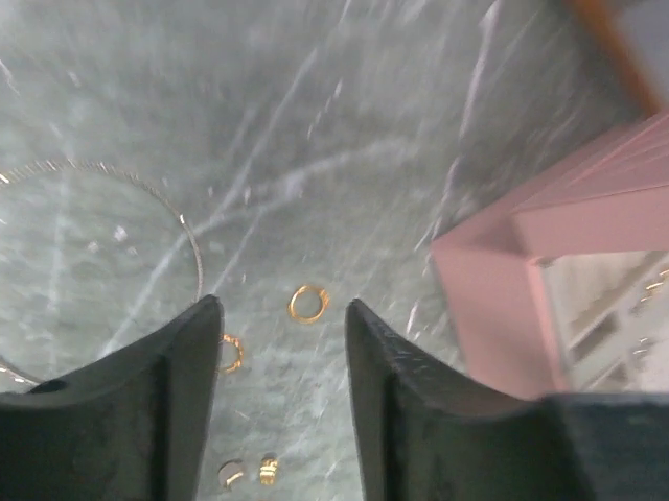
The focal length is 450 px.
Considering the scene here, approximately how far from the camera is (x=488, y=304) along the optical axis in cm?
28.5

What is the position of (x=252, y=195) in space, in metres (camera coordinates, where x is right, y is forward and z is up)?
(-0.045, 0.241, 0.030)

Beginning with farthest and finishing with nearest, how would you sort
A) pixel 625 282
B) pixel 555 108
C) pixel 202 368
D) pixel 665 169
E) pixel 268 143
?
1. pixel 555 108
2. pixel 625 282
3. pixel 268 143
4. pixel 665 169
5. pixel 202 368

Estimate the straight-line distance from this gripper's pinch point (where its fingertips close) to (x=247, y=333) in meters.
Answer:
0.108

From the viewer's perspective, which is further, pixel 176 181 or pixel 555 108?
pixel 555 108

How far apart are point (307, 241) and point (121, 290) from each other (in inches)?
4.09

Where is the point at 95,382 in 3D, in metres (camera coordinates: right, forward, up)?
(-0.041, 0.075, -0.023)

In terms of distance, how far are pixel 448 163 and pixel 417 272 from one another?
77 millimetres

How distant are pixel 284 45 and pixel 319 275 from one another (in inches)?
5.09

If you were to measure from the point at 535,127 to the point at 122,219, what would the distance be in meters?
0.302

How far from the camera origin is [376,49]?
273mm

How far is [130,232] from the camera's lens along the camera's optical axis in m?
0.211

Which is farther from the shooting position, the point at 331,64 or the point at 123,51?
the point at 331,64

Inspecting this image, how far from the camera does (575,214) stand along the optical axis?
210mm

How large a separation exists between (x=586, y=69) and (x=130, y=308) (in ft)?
1.268

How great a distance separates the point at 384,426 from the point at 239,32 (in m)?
0.207

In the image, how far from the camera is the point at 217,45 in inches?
8.79

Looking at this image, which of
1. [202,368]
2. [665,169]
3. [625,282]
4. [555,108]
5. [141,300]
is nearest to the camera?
[202,368]

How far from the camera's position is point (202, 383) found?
13.3cm

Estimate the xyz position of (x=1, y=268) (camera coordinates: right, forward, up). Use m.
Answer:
(-0.145, 0.185, -0.008)

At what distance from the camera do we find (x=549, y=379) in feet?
0.894

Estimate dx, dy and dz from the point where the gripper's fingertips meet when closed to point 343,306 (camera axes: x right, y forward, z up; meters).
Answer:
(0.022, 0.131, -0.016)

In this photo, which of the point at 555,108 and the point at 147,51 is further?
the point at 555,108

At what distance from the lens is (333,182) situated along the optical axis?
26.7cm

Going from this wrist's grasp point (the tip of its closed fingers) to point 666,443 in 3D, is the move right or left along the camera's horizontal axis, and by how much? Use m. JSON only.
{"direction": "right", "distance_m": 0.041}

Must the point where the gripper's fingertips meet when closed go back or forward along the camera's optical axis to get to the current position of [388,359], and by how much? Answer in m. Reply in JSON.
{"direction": "back", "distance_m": 0.053}

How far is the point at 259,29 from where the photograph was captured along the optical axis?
23.4cm
